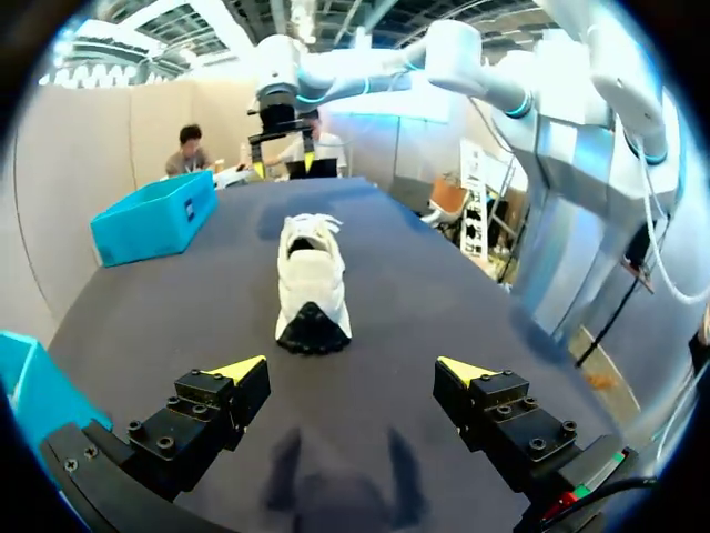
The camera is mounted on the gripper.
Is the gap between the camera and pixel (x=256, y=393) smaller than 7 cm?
Nope

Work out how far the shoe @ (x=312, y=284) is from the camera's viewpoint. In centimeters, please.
22.3 cm

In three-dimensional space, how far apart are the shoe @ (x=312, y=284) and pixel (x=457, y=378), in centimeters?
16.7 cm

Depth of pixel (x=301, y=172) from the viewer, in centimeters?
143.7 cm

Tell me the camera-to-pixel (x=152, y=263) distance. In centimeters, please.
39.9 cm

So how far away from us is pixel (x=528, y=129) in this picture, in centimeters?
40.3 cm

